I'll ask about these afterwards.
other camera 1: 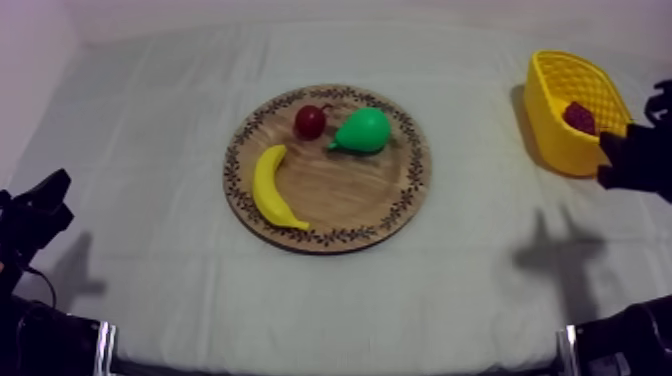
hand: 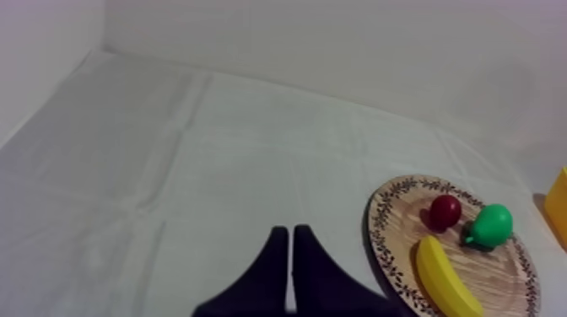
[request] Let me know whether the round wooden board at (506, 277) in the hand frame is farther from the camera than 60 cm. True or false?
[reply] False.
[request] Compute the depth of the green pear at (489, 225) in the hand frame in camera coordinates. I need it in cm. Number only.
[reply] 39.7
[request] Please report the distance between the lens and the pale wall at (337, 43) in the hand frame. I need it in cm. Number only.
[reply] 64.1
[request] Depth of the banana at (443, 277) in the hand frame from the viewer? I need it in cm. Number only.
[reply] 31.3
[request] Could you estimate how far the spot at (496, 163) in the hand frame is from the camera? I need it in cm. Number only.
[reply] 69.6
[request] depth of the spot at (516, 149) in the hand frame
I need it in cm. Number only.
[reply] 78.5
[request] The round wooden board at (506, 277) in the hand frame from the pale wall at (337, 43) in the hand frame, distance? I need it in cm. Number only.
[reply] 54.0
